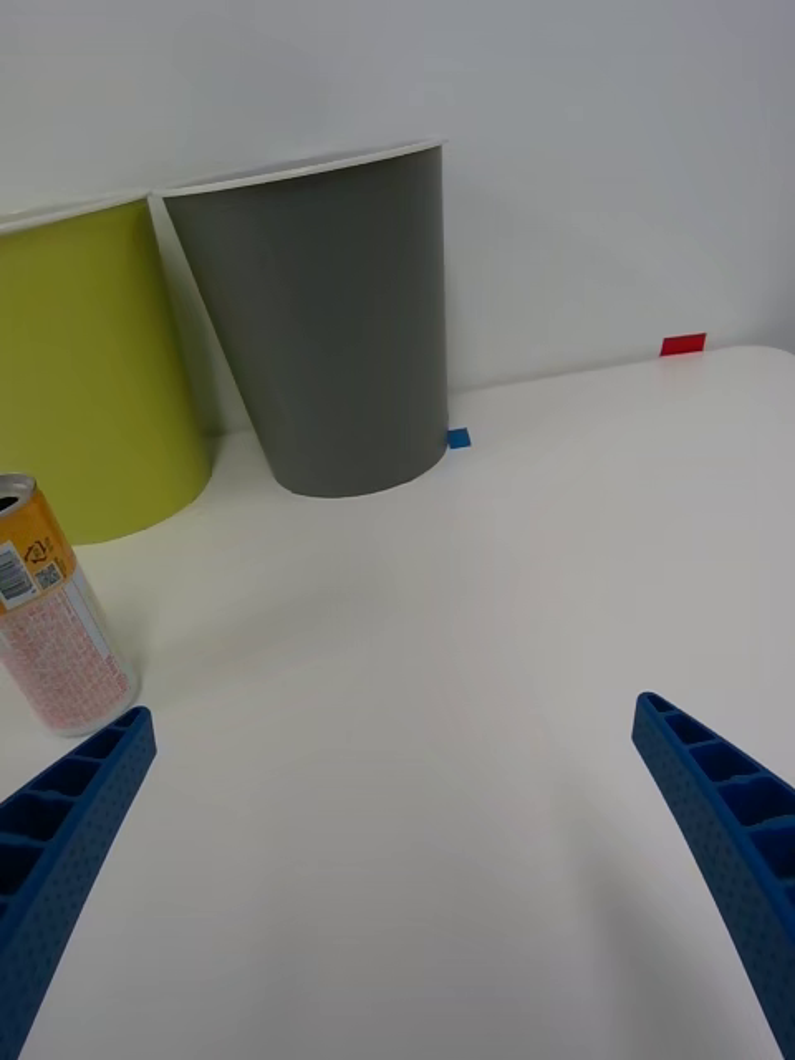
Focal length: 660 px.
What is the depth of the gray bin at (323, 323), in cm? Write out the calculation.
True size ≈ 23.1 cm
Opposite edges: (298, 165), (352, 495)
Size in pixels = √((352 − 298)² + (495 − 165)²) = 334 px
Distance from the camera = focal length × true size / size in pixels = 660 × 23.1 / 334 = 45.6 cm
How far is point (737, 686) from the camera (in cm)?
30.4
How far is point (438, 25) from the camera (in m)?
0.489
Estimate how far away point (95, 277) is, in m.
0.422
